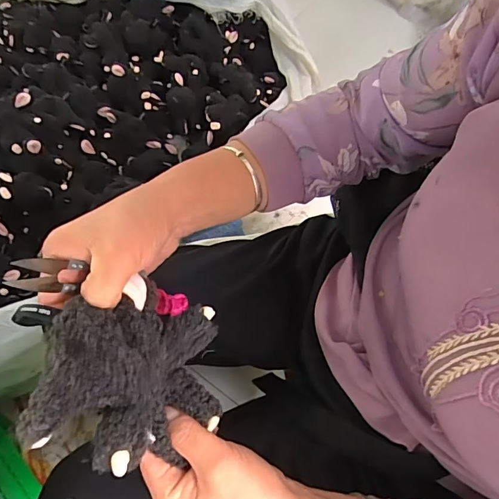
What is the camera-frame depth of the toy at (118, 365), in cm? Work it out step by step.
Edge pixels: (19, 416), (221, 416)
Actual size across the line of sight ≈ 14.1 cm
Apparent size = 221 − 19 = 202 px
Focal length ≈ 420 px
Depth = focal length × actual size / apparent size = 420 × 14.1 / 202 = 29.3 cm
